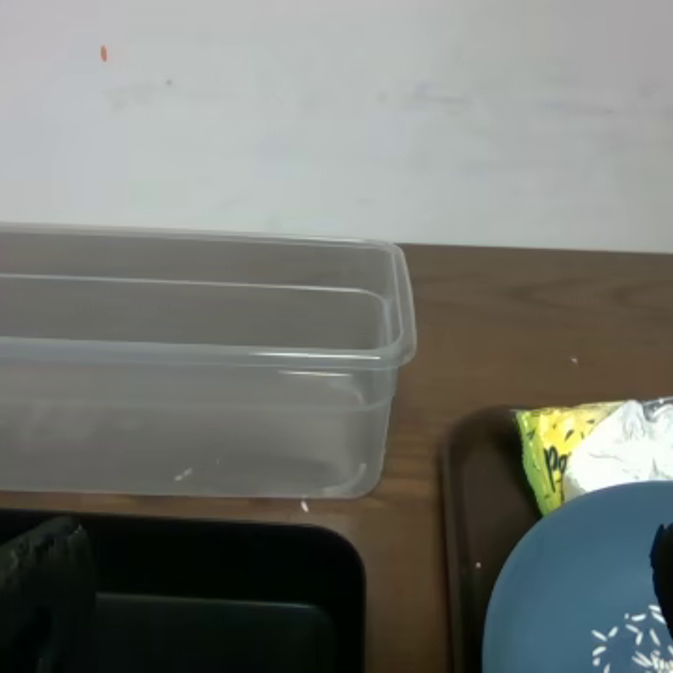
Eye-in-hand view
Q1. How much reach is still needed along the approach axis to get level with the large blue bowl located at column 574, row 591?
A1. 4.4 inches.

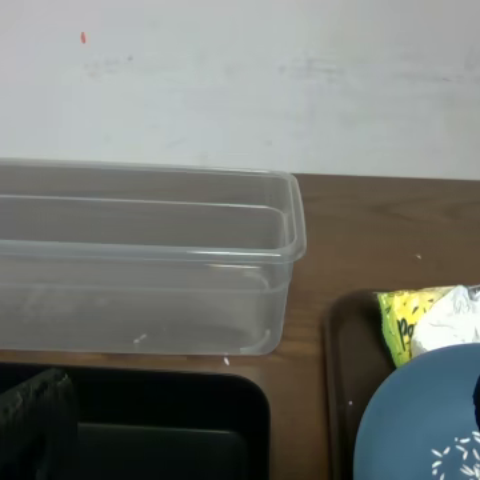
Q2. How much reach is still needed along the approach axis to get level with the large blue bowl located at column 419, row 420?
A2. 4.5 inches.

